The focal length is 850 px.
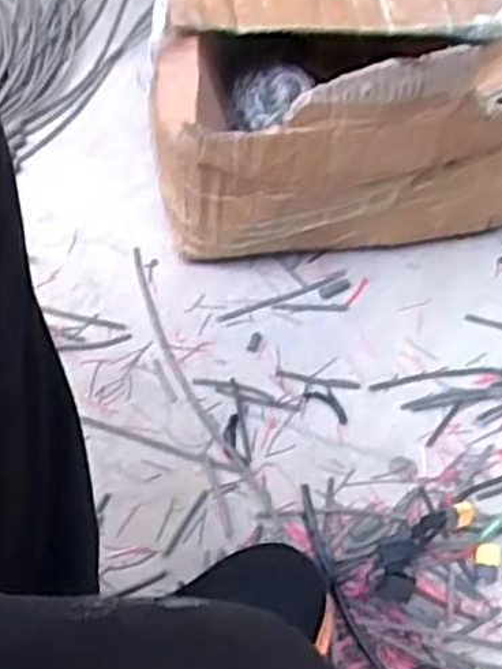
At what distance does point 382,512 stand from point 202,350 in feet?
0.617

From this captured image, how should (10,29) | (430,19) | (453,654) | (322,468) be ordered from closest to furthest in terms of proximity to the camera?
(453,654)
(322,468)
(430,19)
(10,29)

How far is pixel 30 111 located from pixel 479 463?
0.499 metres

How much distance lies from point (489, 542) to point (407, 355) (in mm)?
158

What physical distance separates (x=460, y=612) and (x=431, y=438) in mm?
129

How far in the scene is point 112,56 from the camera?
831mm

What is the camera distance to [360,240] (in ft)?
2.332

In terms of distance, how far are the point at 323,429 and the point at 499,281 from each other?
20.6 centimetres

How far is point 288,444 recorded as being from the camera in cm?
64.8

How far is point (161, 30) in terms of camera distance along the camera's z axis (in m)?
0.680

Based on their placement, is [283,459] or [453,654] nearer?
[453,654]

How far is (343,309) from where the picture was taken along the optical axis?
706 millimetres

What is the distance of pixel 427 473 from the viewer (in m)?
0.641

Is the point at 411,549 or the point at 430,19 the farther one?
the point at 430,19

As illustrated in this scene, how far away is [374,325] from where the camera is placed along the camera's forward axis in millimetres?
699

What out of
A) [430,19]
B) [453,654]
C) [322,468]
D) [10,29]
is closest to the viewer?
[453,654]

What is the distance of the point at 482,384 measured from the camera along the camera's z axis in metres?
0.676

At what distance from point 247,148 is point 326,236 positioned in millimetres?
126

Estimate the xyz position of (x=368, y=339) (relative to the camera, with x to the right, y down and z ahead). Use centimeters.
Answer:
(9.6, 0.4, 69.3)

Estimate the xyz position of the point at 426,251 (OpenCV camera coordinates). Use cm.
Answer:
(15.0, -7.0, 73.3)

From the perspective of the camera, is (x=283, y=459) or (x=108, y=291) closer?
(x=283, y=459)

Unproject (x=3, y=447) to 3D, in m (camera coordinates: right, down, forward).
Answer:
(-0.104, 0.047, 0.355)

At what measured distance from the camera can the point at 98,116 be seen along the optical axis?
0.801 metres
